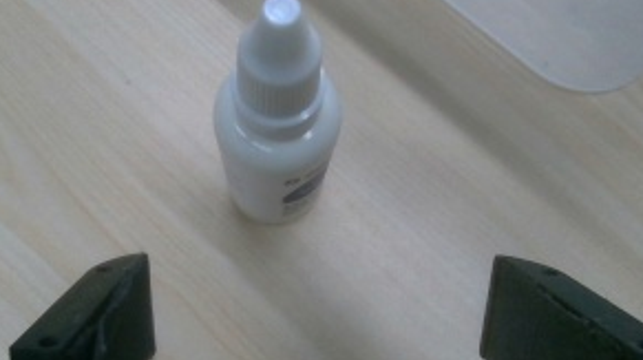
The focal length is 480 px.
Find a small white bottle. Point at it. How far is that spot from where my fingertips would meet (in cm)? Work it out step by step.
Where the fingertips would meet: at (311, 277), depth ≈ 11.2 cm
Small white bottle: at (279, 109), depth ≈ 9.8 cm
Ahead = object depth - fingertip depth = 9.8 - 11.2 = -1.4 cm
Right of the fingertips ≈ -0.8 cm
Down from the fingertips ≈ -3.5 cm
Straight-line distance = √(ahead² + right² + down²) = √((-1.4)² + (-0.8)² + (-3.5)²) = 3.9 cm
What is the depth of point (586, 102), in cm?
17.0
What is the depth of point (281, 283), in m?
0.156
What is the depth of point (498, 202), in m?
0.162
